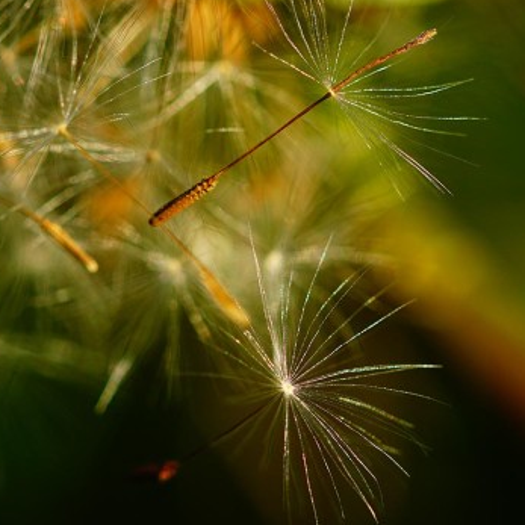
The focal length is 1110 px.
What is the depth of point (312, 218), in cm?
6.0
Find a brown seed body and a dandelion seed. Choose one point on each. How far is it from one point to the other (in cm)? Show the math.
Brown seed body: at (183, 200), depth ≈ 4.5 cm
Dandelion seed: at (251, 150), depth ≈ 4.4 cm
Gap across the image ≈ 0.3 cm
Depth gap = 4.5 - 4.4 = 0.1 cm
Total distance = √(gap across the image² + depth gap²) = √(0.3² + 0.1²) = 0.3 cm
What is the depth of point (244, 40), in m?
0.06
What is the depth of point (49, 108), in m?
0.06
